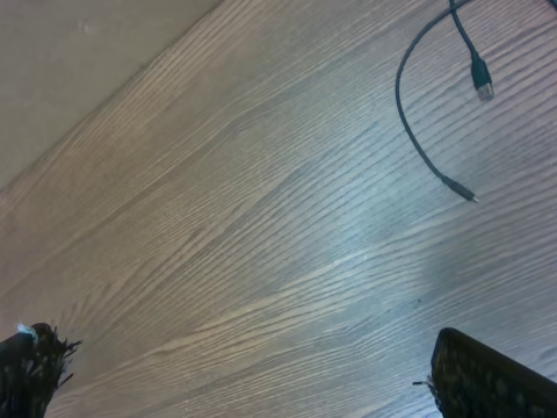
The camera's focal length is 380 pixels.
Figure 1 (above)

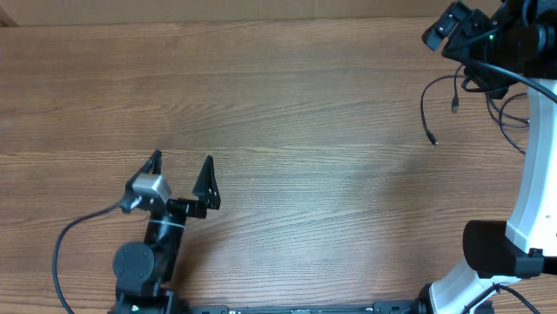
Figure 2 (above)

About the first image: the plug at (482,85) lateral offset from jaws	right by 236 mm
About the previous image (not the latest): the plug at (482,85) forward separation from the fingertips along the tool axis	334 mm
